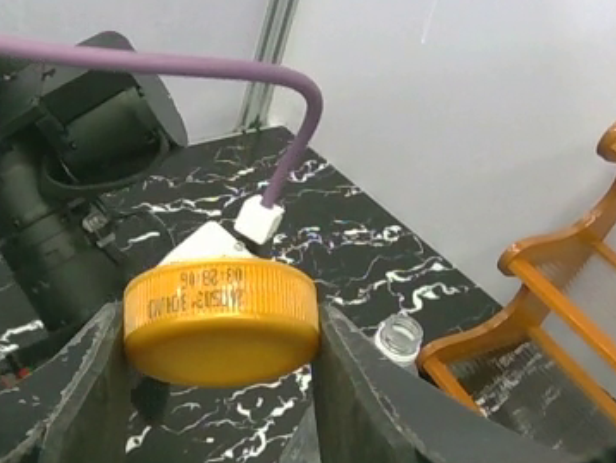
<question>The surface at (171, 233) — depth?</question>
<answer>80.0 cm</answer>
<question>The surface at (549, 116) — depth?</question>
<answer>77.1 cm</answer>
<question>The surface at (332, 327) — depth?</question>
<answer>12.9 cm</answer>
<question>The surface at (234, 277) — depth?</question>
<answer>12.1 cm</answer>
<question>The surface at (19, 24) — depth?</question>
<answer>73.8 cm</answer>
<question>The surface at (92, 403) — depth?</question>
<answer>10.1 cm</answer>
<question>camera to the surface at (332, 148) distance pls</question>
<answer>102.7 cm</answer>
